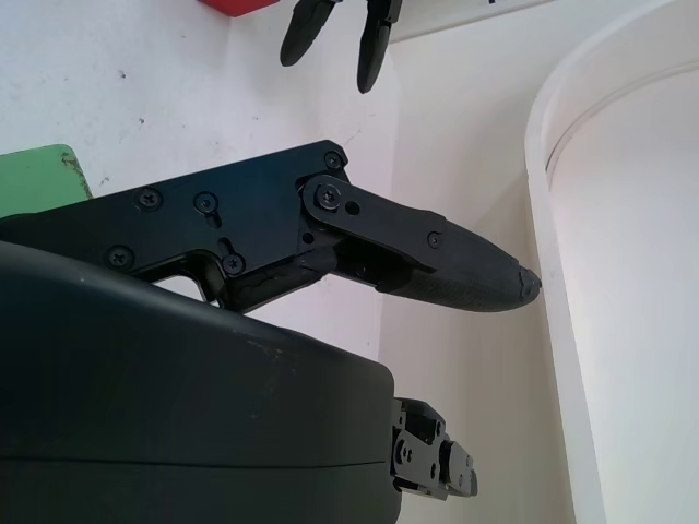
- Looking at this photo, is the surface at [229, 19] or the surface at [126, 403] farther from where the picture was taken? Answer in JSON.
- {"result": "surface at [229, 19]"}
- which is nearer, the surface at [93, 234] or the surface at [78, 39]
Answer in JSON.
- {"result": "surface at [93, 234]"}
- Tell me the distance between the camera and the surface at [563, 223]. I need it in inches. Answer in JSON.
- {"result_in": 27.0}
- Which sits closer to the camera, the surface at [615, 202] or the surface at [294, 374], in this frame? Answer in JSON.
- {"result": "surface at [294, 374]"}
